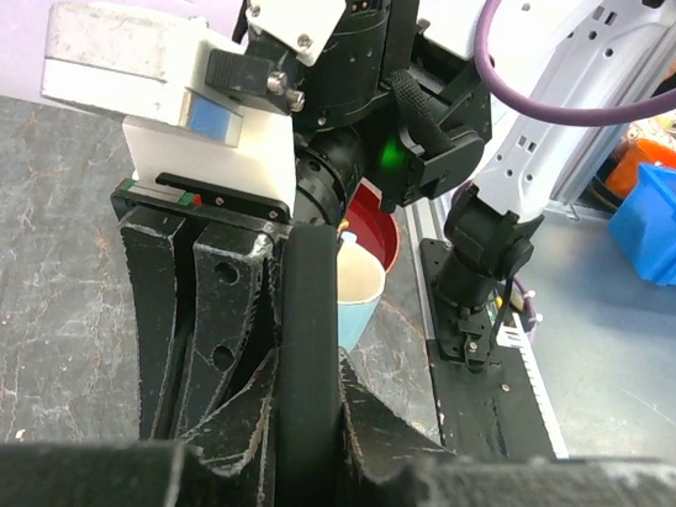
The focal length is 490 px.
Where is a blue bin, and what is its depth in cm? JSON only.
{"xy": [654, 227], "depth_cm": 69.1}
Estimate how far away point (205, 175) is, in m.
0.162
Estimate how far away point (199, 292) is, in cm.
15.8
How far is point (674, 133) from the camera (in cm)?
114.4
